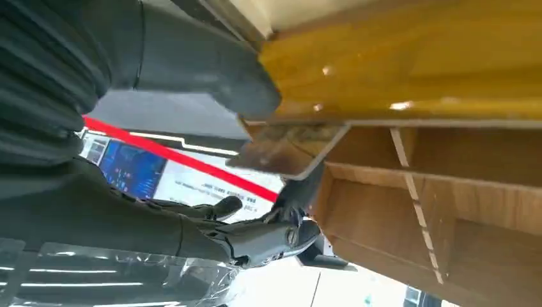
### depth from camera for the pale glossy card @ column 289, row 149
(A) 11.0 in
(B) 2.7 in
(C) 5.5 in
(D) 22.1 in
C

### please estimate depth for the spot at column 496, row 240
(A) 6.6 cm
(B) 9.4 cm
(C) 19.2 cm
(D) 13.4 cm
C

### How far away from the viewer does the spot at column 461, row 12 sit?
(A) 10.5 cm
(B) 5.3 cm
A

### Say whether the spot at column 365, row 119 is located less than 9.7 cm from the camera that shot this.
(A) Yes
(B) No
B

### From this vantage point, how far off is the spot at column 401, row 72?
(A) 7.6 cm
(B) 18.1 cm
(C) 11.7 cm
C

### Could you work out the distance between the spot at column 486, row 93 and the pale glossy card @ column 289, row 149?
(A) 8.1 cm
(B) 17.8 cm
A

